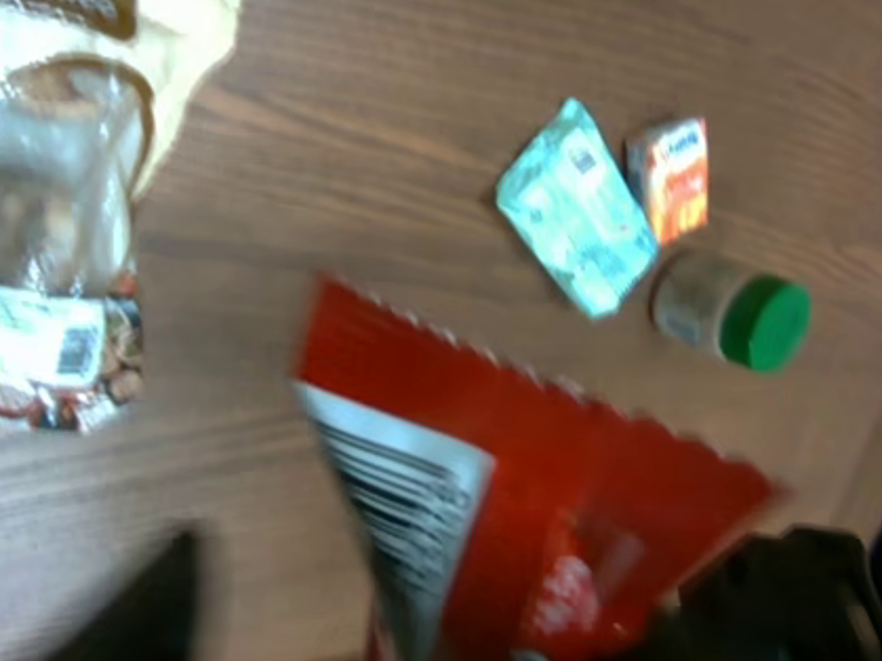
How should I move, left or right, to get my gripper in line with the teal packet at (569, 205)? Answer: right
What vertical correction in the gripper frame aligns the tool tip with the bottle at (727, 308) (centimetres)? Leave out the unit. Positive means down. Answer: 12.9
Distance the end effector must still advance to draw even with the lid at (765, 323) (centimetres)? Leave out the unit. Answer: 33.4
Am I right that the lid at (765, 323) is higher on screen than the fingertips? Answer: Yep
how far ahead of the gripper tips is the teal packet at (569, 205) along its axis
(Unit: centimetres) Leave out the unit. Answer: 32.8
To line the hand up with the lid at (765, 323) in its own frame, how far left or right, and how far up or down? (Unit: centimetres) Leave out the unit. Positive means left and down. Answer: (-25.9, 13.3)
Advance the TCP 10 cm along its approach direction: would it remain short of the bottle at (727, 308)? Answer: Yep
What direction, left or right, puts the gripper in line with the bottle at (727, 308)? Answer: right
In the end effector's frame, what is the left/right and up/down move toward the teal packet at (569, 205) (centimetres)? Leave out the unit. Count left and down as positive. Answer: (-11.6, 5.1)
